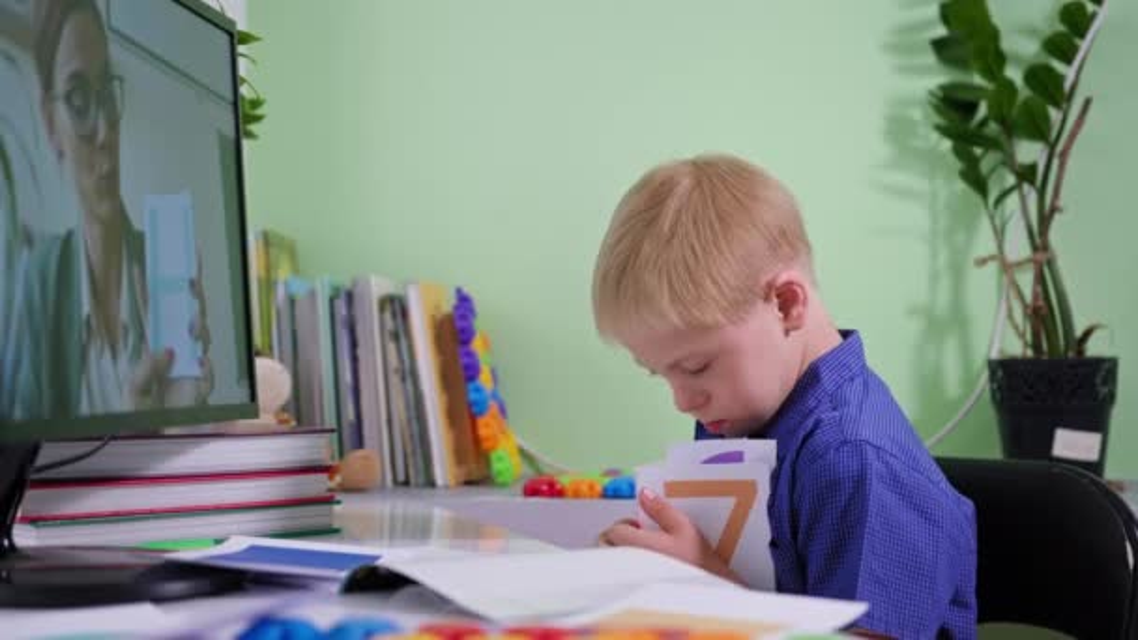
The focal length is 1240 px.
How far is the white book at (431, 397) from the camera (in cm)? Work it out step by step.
Edges: (424, 283), (447, 486)
True span ~ 32.5 cm
Apparent span = sqrt((447 - 424)**2 + (486 - 283)**2) = 204 px
Depth = focal length * true span / apparent span = 1240 * 32.5 / 204 = 197.5 cm
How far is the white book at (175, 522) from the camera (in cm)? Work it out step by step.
Edges: (14, 538), (334, 517)
True span ~ 25.1 cm
Apparent span = sqrt((334 - 14)**2 + (538 - 517)**2) = 321 px
Depth = focal length * true span / apparent span = 1240 * 25.1 / 321 = 97.0 cm
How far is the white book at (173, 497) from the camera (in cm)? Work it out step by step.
Edges: (21, 503), (330, 485)
True span ~ 24.1 cm
Apparent span = sqrt((330 - 21)**2 + (503 - 485)**2) = 310 px
Depth = focal length * true span / apparent span = 1240 * 24.1 / 310 = 96.4 cm
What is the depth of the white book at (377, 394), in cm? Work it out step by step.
Edges: (379, 276), (379, 485)
True span ~ 33.2 cm
Apparent span = 485 - 276 = 209 px
Depth = focal length * true span / apparent span = 1240 * 33.2 / 209 = 197.0 cm
